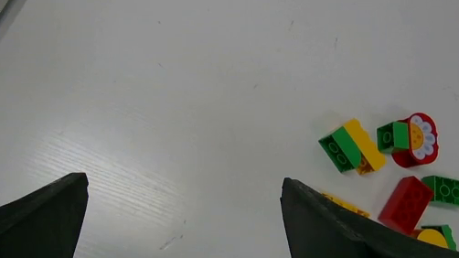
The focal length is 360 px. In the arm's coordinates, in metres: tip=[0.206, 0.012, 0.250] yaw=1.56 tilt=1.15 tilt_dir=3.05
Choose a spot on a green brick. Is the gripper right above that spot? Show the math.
Green brick: pixel (341, 150)
Where the gripper would land: (151, 218)
Gap right in the image ≈ 0.212 m
Gap up in the image ≈ 0.079 m
Image right, in the arm's axes = (cos(yaw), sin(yaw)) = (cos(1.56), sin(1.56)) = (0.011, 1.000)
Image up, in the arm's axes = (-sin(yaw), cos(yaw)) = (-1.000, 0.011)
Move = gap right * image right + gap up * image up = 0.212 * (0.011, 1.000) + 0.079 * (-1.000, 0.011) = (-0.077, 0.213) m
Target = tip + move = (0.206, 0.012) + (-0.077, 0.213) = (0.129, 0.225) m
Length of the move = sqrt((-0.077)^2 + 0.213^2) = 0.226 m
Lined up (within 0.02 m)? 0.226 >= 0.02, so no
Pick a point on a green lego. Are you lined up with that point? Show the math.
Green lego: pixel (451, 191)
Where the gripper would land: (151, 218)
Gap right in the image ≈ 0.350 m
Gap up in the image ≈ 0.035 m
Image right, in the arm's axes = (cos(yaw), sin(yaw)) = (cos(1.56), sin(1.56)) = (0.011, 1.000)
Image up, in the arm's axes = (-sin(yaw), cos(yaw)) = (-1.000, 0.011)
Move = gap right * image right + gap up * image up = 0.350 * (0.011, 1.000) + 0.035 * (-1.000, 0.011) = (-0.031, 0.350) m
Target = tip + move = (0.206, 0.012) + (-0.031, 0.350) = (0.175, 0.362) m
Length of the move = sqrt((-0.031)^2 + 0.350^2) = 0.351 m
Lined up (within 0.02 m)? 0.351 >= 0.02, so no
